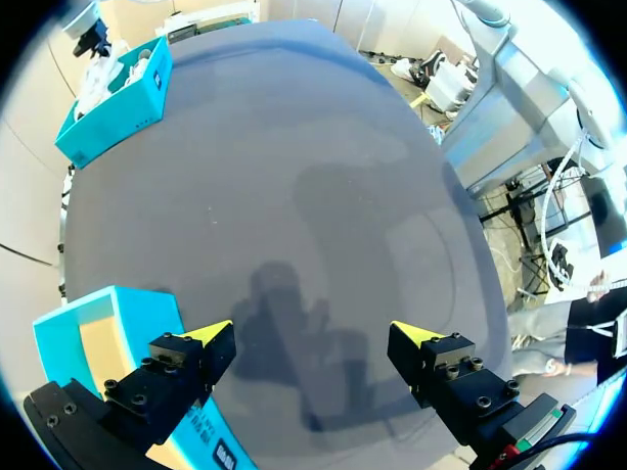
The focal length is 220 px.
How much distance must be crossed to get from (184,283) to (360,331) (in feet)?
0.927

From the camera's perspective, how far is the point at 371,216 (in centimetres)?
36.3

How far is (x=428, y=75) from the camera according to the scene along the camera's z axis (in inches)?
64.82

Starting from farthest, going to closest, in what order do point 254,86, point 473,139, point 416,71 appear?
point 416,71
point 473,139
point 254,86

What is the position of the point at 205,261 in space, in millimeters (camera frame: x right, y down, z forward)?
(-167, 39, 302)

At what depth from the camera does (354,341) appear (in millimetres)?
297

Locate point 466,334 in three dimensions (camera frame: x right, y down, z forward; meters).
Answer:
(0.314, 0.200, 0.324)

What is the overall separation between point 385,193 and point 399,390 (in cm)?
35.9

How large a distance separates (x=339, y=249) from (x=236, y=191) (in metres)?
0.194

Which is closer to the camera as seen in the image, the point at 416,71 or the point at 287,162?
the point at 287,162

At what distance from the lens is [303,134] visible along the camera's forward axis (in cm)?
39.7

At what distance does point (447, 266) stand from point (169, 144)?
24.25 inches

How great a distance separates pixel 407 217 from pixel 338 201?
0.135 metres

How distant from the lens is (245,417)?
0.772 feet

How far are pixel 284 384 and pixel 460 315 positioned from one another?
34.8 centimetres

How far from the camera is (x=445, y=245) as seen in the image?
37.1cm

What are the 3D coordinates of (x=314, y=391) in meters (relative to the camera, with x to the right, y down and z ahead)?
(0.002, 0.237, 0.266)

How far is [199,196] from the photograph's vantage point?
33.0 cm

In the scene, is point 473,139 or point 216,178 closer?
point 216,178

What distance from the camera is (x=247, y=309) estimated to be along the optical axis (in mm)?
291

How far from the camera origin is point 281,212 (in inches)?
13.47

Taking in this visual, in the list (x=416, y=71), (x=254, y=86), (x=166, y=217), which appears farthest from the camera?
(x=416, y=71)

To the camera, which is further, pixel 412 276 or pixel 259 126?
pixel 259 126
